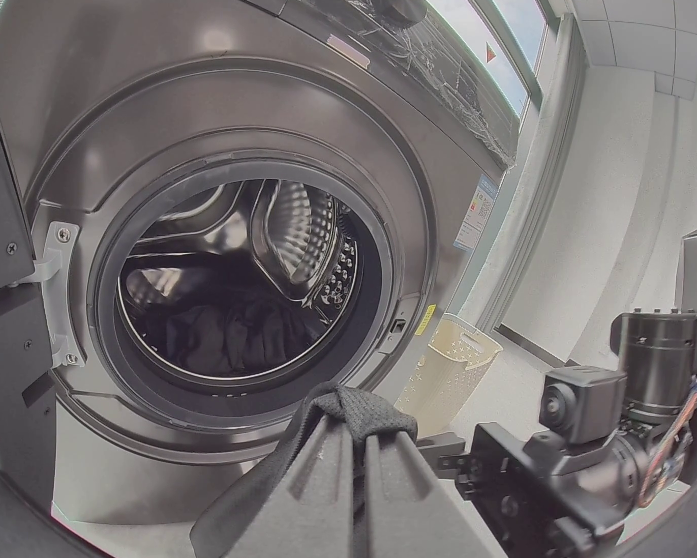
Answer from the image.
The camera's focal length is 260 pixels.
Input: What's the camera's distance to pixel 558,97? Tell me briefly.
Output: In camera coordinates, pixel 558,97 has a depth of 134.5 centimeters.
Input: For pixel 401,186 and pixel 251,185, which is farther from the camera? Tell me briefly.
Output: Of pixel 401,186 and pixel 251,185, the one farther from the camera is pixel 251,185.
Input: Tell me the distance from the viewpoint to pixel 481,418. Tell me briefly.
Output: The camera is separated from pixel 481,418 by 97.0 centimeters.
